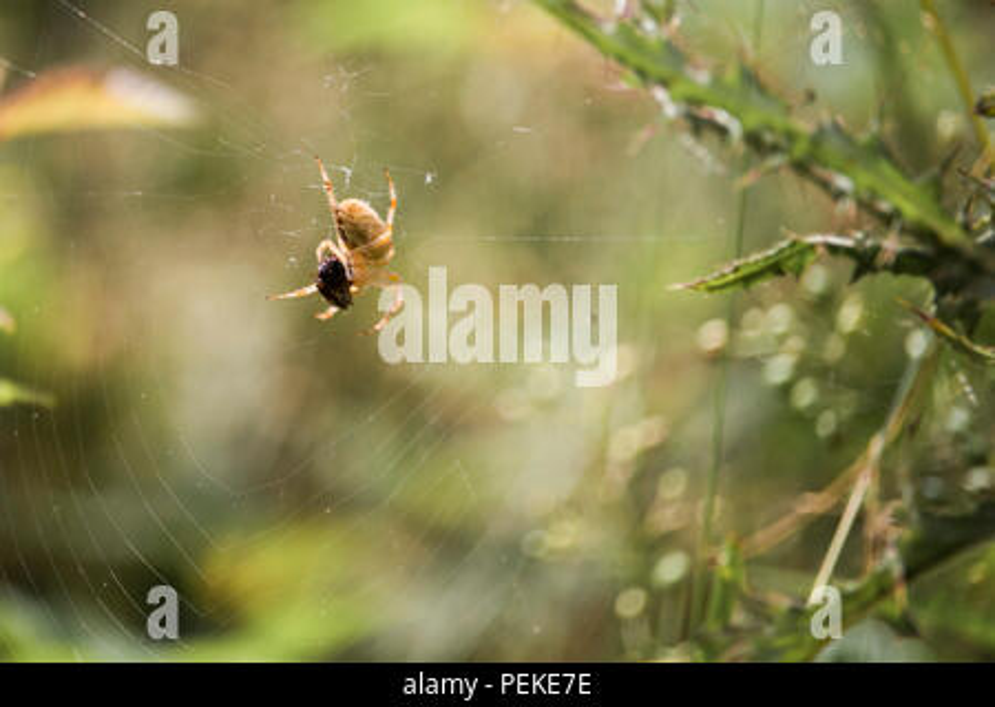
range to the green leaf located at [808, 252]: 182 millimeters
